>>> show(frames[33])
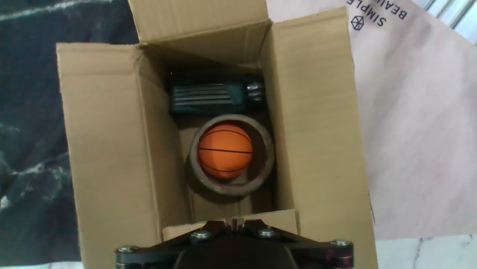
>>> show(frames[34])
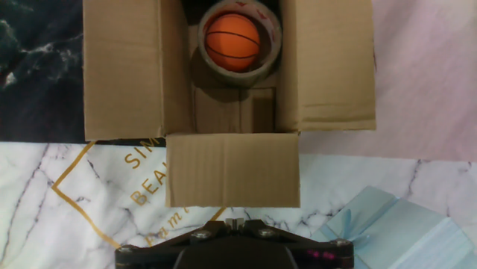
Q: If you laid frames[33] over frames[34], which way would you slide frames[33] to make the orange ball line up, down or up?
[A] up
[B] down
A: [A] up
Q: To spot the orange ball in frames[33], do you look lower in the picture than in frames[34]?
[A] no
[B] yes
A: [B] yes
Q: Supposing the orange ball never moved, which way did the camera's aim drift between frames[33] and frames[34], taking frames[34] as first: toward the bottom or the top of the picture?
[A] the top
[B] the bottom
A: [A] the top
